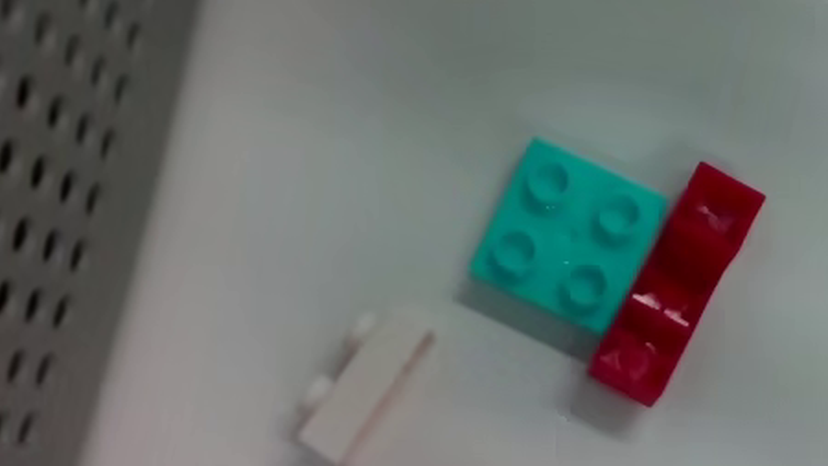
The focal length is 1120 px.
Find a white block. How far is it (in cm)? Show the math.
Position in the image: (400, 337)
Endpoints: (319, 453), (417, 315)
Apparent span = √((417 - 319)² + (453 - 315)²) = 169 px
True span ≈ 3.3 cm
Distance from the camera = focal length · true span / apparent span = 1120 · 3.3 / 169 = 21.9 cm
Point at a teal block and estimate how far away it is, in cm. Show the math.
Position in the image: (573, 231)
Endpoints: (500, 204), (637, 268)
Apparent span = √((637 - 500)² + (268 - 204)²) = 151 px
True span ≈ 3.1 cm
Distance from the camera = focal length · true span / apparent span = 1120 · 3.1 / 151 = 23.0 cm
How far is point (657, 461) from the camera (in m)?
0.23
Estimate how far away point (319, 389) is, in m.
0.22
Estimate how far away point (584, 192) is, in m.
0.23
